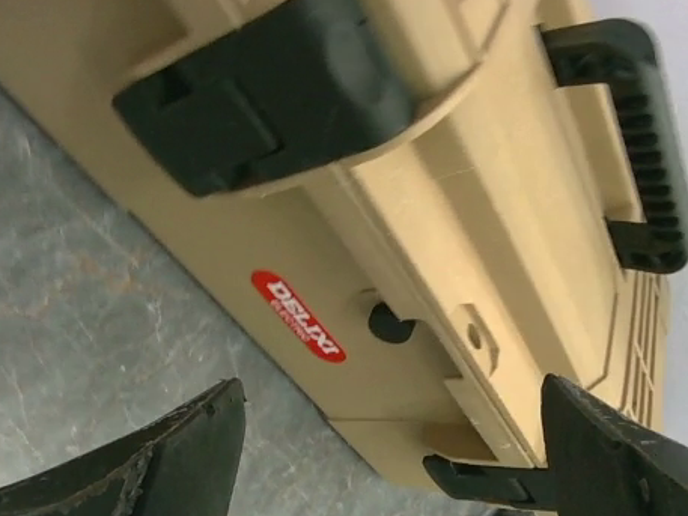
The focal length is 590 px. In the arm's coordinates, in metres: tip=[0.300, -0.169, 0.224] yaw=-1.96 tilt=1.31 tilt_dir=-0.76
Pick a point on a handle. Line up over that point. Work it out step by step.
Handle: pixel (611, 51)
Going straight down, the gripper lands at: (20, 424)
Gap right in the image ≈ 0.105 m
Gap up in the image ≈ 0.151 m
Image right, in the arm's axes = (cos(yaw), sin(yaw)) = (cos(-1.96), sin(-1.96)) = (-0.379, -0.925)
Image up, in the arm's axes = (-sin(yaw), cos(yaw)) = (0.925, -0.379)
Move = gap right · image right + gap up · image up = 0.105 · (-0.379, -0.925) + 0.151 · (0.925, -0.379) = (0.100, -0.154) m
Goal = tip + move = (0.300, -0.169) + (0.100, -0.154) = (0.400, -0.323) m
Distance to move = √(0.100² + (-0.154)²) = 0.184 m
Lined up to begin with (within 0.02 m)? 0.184 ≥ 0.02, so no
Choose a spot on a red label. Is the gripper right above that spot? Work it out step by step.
Red label: pixel (274, 289)
Going straight down, the gripper lands at: (20, 424)
Gap right in the image ≈ 0.092 m
Gap up in the image ≈ 0.076 m
Image right, in the arm's axes = (cos(yaw), sin(yaw)) = (cos(-1.96), sin(-1.96)) = (-0.379, -0.925)
Image up, in the arm's axes = (-sin(yaw), cos(yaw)) = (0.925, -0.379)
Move = gap right · image right + gap up · image up = 0.092 · (-0.379, -0.925) + 0.076 · (0.925, -0.379) = (0.035, -0.114) m
Goal = tip + move = (0.300, -0.169) + (0.035, -0.114) = (0.335, -0.283) m
Distance to move = √(0.035² + (-0.114)²) = 0.119 m
Lined up (within 0.02 m)? 0.119 ≥ 0.02, so no
